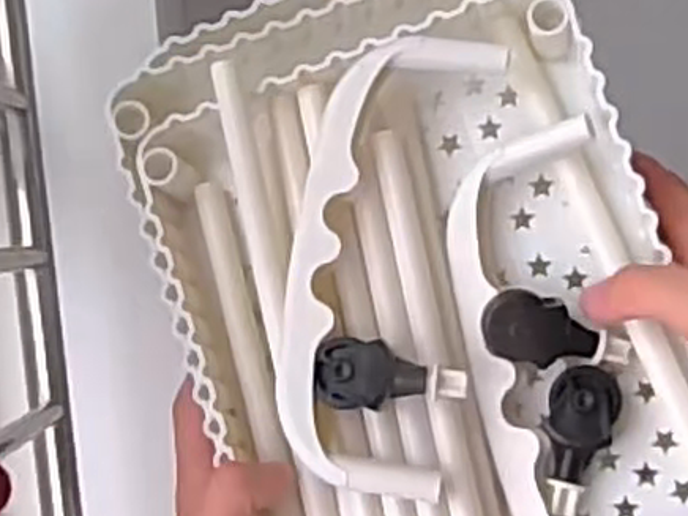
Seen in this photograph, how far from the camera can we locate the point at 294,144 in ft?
1.60

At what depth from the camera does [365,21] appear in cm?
52.2

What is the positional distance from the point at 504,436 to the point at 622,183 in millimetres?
113

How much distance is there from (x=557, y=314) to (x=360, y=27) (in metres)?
0.17

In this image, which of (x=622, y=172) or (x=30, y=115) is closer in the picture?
(x=622, y=172)

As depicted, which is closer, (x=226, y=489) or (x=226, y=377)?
(x=226, y=489)

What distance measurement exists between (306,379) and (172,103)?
140 mm

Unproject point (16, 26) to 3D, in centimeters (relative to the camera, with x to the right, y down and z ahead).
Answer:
(-26.5, -18.7, 91.2)

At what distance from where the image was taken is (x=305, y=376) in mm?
443

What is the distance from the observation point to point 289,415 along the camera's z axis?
0.44 meters

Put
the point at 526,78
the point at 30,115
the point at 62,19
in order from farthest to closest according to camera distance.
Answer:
the point at 62,19 → the point at 30,115 → the point at 526,78

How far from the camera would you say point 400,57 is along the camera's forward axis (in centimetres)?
46.6

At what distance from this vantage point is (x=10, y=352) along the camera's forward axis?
1.01m

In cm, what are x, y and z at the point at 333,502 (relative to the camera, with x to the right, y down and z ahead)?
(-0.4, 10.2, 45.6)

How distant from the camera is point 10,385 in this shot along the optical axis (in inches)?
39.96

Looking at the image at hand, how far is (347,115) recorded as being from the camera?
0.46 metres

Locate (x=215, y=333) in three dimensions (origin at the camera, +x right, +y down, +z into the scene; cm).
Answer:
(-5.7, 3.4, 48.7)

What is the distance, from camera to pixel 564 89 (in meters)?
0.48

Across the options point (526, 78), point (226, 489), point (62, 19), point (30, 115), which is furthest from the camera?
point (62, 19)

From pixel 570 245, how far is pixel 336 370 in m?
0.12

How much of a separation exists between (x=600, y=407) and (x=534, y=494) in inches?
1.73

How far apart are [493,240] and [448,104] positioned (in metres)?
0.06

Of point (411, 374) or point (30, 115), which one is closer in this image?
point (411, 374)
